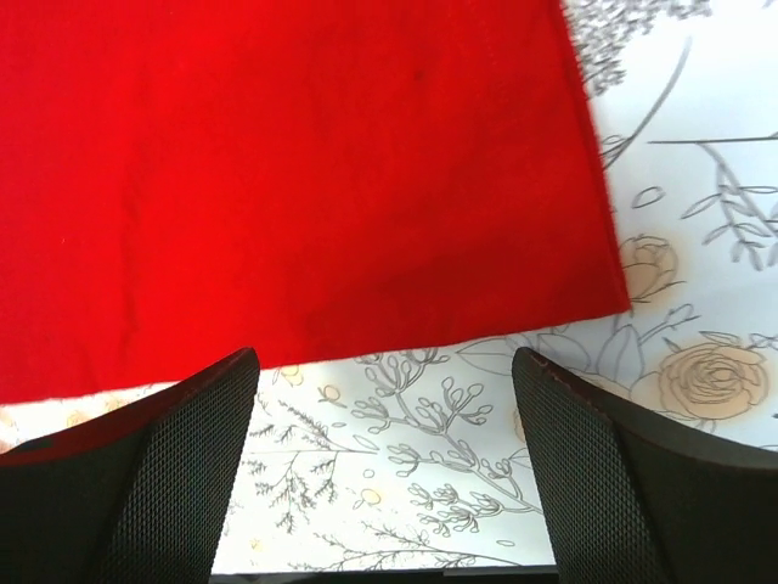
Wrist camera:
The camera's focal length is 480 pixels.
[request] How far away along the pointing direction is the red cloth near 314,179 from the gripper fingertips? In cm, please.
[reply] about 4.2 centimetres
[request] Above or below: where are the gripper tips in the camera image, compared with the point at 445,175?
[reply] below
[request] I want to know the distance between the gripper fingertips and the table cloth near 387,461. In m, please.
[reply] about 0.065 metres
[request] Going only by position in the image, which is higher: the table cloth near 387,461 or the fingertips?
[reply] the fingertips
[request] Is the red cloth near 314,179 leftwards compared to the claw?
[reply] yes
